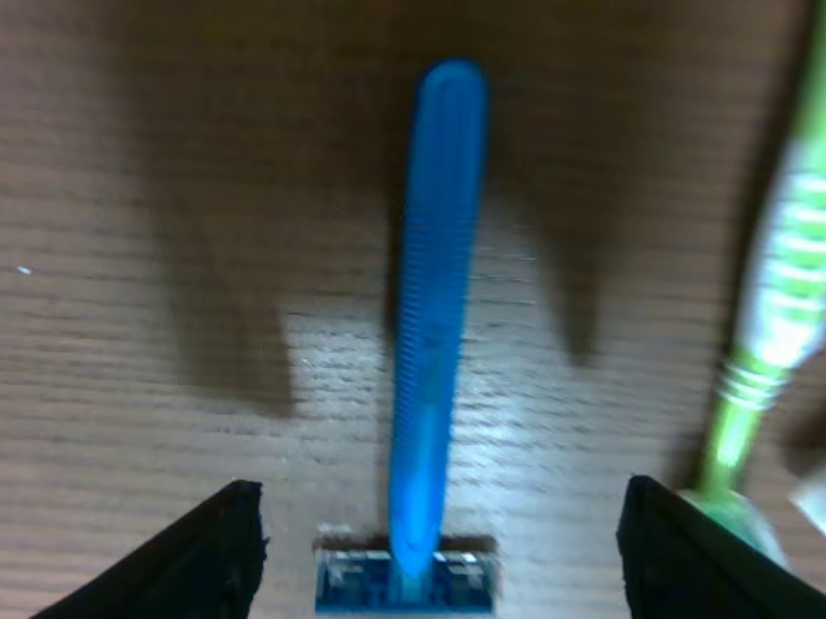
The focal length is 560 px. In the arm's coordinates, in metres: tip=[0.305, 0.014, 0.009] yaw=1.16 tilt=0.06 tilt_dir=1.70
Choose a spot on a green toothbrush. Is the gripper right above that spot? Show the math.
Green toothbrush: at (813, 220)
Where the gripper would land: (420, 462)
Gap right in the image: about 0.066 m
Gap up in the image: about 0.046 m
Image right, in the arm's axes = (cos(yaw), sin(yaw)) = (cos(1.16), sin(1.16)) = (0.399, 0.917)
Image up, in the arm's axes = (-sin(yaw), cos(yaw)) = (-0.917, 0.399)
Move = gap right * image right + gap up * image up = 0.066 * (0.399, 0.917) + 0.046 * (-0.917, 0.399) = (-0.016, 0.079) m
Goal = tip + move = (0.305, 0.014) + (-0.016, 0.079) = (0.289, 0.093) m
Length of the move = sqrt((-0.016)^2 + 0.079^2) = 0.081 m
Lined up (within 0.02 m)? 0.081 >= 0.02, so no
